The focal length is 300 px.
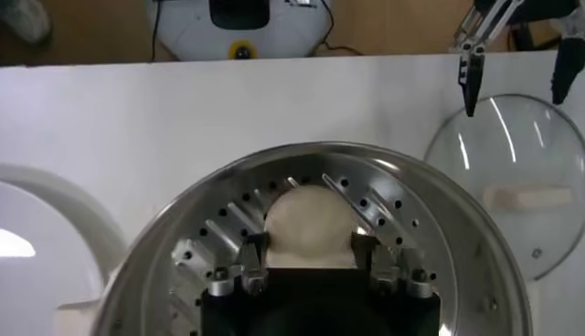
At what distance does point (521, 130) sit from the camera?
44.4 cm

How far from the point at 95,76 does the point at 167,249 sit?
0.270 m

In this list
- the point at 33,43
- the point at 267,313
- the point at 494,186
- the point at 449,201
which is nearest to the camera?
the point at 267,313

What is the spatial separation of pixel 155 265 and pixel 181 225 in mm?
34

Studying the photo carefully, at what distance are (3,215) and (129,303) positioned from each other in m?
0.274

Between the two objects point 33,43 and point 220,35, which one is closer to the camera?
point 220,35

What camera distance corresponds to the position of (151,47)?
3.387 feet

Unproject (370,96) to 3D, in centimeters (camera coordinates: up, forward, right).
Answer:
(10.2, 41.9, 10.5)

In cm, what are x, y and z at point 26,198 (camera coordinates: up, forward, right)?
(-3.4, 34.4, -31.2)

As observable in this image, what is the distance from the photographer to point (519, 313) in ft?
0.695

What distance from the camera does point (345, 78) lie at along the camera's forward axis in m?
0.414

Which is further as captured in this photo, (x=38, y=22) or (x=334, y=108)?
(x=38, y=22)

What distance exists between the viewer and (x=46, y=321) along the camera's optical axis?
14.27 inches

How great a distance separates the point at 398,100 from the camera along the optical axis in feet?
1.394

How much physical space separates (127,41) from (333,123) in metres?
0.958

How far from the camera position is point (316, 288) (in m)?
0.145

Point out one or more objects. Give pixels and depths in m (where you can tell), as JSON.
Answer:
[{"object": "perforated tray", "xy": [384, 215], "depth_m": 0.279}, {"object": "cream baozi", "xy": [309, 219]}]

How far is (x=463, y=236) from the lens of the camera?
237 mm
